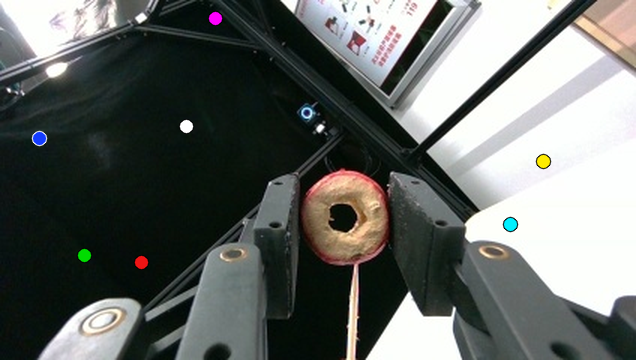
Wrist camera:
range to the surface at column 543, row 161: 141.1 centimeters
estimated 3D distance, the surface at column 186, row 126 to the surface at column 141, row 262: 55.7 centimeters
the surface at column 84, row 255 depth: 107.8 centimeters
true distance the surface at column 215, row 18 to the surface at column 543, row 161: 162.4 centimeters
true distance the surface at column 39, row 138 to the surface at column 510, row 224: 145.4 centimeters
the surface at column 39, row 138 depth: 115.2 centimeters
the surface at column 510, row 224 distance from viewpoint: 42.9 centimeters
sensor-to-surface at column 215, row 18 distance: 153.3 centimeters
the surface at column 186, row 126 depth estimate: 134.0 centimeters
